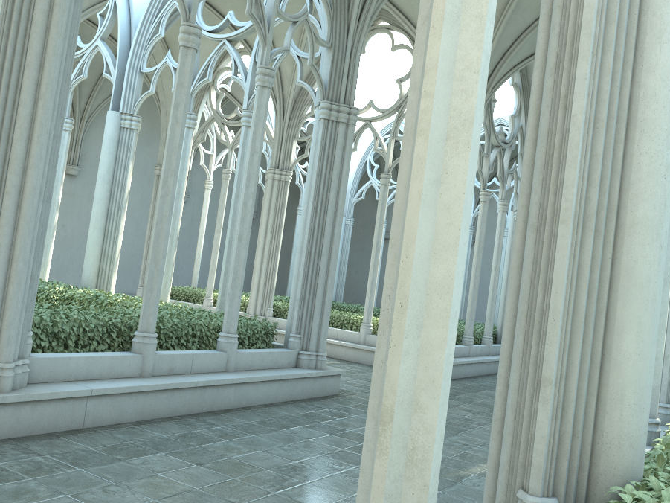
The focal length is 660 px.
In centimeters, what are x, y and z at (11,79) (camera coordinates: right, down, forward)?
(-260, -138, 533)

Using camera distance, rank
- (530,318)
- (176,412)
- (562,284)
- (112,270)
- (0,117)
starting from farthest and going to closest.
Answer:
(112,270)
(176,412)
(0,117)
(530,318)
(562,284)

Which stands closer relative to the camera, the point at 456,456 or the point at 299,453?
the point at 299,453

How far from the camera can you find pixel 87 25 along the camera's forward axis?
59.8ft

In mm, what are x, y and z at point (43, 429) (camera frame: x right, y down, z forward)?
(-2428, 1484, 5547)

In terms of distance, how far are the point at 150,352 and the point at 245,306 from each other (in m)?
9.57

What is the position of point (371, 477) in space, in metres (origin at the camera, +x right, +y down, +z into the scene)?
(0.09, 0.53, 1.56)

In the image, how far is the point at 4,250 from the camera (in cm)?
531

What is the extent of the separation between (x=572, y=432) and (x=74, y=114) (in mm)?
20017

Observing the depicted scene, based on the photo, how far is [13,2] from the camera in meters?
5.36

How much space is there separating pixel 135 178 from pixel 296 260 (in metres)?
14.5

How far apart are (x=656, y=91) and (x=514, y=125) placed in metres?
13.8

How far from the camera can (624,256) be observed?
9.19ft

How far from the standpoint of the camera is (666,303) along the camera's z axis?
17.8 ft

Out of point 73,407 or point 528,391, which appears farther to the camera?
point 73,407

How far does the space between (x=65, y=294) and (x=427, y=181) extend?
1004 cm

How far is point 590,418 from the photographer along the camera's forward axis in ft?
9.09

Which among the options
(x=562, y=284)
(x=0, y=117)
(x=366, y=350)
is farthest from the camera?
(x=366, y=350)

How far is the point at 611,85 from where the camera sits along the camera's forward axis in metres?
2.83

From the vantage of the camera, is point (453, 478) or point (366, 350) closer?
point (453, 478)

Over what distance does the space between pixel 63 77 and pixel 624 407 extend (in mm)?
5101

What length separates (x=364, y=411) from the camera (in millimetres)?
8414

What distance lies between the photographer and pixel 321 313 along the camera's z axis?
9.19 meters
